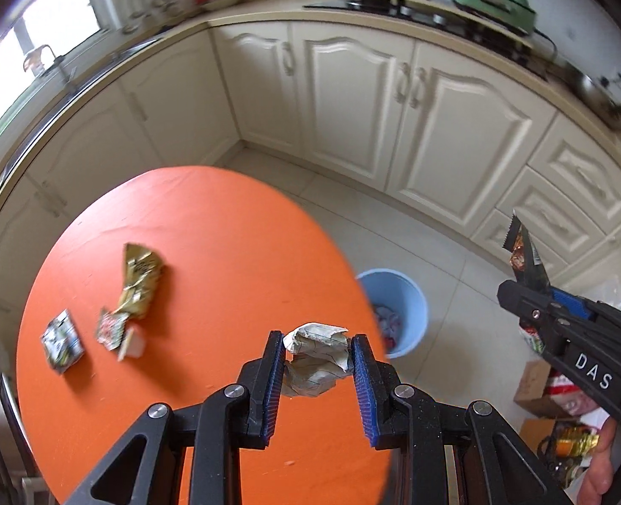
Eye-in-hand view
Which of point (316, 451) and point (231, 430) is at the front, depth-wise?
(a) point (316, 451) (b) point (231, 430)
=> b
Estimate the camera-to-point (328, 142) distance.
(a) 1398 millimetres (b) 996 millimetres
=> b
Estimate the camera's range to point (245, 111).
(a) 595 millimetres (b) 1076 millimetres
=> b
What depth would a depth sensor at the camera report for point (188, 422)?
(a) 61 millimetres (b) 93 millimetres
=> a
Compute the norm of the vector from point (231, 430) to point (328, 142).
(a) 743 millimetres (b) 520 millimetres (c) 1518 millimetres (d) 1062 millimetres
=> d
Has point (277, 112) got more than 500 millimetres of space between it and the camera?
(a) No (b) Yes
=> b
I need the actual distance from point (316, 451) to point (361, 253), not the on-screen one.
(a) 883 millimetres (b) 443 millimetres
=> a
